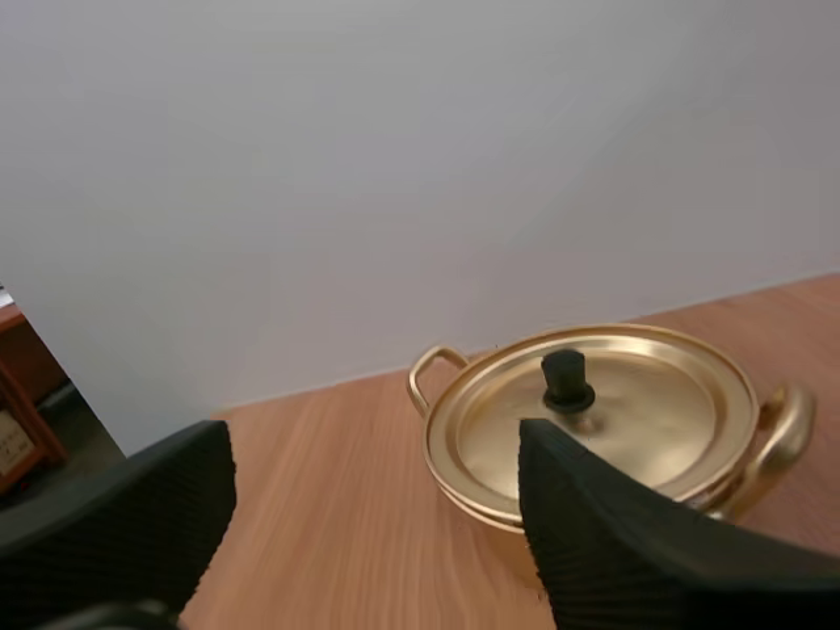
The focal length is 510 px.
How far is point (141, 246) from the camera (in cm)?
47.8
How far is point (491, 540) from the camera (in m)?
0.274
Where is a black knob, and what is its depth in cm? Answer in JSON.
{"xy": [570, 394], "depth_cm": 26.4}
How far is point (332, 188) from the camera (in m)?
0.449
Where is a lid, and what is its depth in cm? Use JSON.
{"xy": [654, 400], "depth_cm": 25.9}
